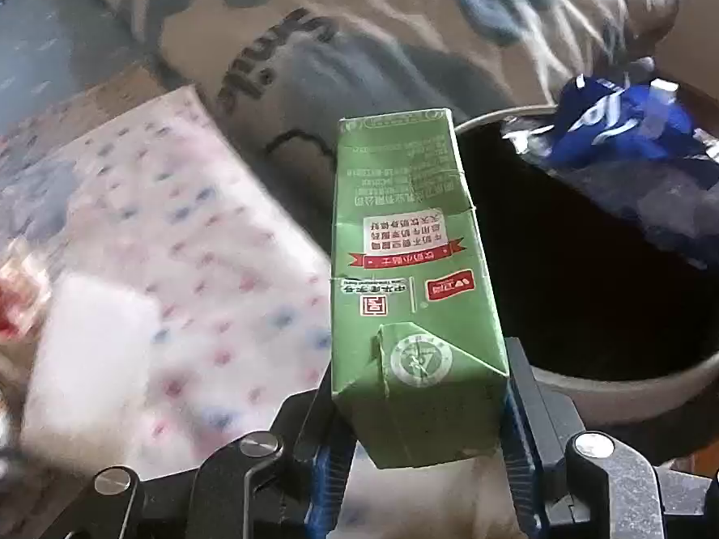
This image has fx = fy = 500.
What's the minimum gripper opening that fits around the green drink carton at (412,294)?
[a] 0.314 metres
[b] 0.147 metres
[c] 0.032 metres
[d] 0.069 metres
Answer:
c
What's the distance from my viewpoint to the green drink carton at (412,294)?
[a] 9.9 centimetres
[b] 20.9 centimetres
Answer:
a
